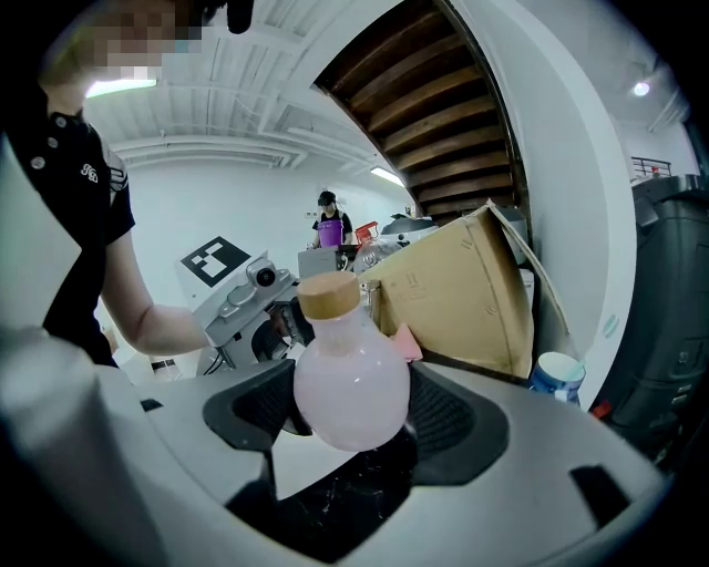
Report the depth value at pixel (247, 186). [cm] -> Close to 195.5 centimeters.
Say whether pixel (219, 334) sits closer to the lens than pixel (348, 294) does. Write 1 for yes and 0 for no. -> 0
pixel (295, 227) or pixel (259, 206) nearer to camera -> Pixel (259, 206) is nearer.
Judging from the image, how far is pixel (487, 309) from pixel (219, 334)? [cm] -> That's roughly 37.1 centimeters.
